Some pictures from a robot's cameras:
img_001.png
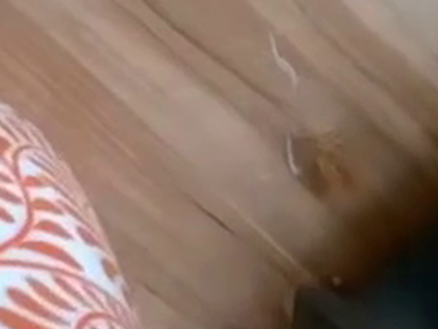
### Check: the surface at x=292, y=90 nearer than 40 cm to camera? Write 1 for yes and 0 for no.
1

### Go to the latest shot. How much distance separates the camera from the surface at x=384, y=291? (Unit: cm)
Around 16.7 cm

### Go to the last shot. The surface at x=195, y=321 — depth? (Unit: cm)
Around 18.5 cm

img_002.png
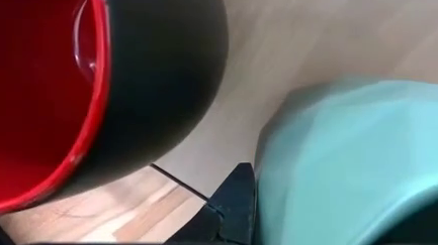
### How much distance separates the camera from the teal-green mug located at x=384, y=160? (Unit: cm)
Around 7.0 cm

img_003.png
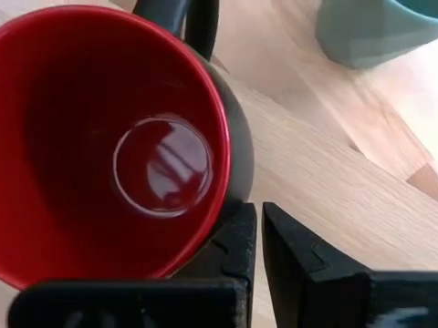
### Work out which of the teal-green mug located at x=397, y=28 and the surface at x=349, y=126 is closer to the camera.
The teal-green mug located at x=397, y=28

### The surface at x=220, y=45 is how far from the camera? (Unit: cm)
Around 24.2 cm

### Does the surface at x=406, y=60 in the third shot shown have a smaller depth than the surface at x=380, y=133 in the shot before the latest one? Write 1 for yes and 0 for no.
0

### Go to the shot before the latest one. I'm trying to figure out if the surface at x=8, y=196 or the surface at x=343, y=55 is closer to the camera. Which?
The surface at x=8, y=196

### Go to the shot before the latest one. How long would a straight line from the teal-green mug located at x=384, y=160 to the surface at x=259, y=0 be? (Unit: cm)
Around 10.6 cm

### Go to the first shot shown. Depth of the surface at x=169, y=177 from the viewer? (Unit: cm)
Around 16.7 cm

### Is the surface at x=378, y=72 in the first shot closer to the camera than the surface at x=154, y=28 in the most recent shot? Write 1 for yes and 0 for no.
0

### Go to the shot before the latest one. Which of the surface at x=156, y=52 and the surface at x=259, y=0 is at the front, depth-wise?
The surface at x=156, y=52

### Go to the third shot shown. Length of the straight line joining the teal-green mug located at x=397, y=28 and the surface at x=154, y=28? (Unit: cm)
Around 14.2 cm

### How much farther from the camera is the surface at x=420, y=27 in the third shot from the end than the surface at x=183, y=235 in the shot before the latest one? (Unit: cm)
10.8 cm

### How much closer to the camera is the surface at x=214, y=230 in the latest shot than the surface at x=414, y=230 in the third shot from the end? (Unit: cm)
11.0 cm

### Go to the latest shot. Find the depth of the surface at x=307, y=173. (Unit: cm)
Around 19.4 cm

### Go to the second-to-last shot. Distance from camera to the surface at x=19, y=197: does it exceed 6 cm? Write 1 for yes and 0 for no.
1

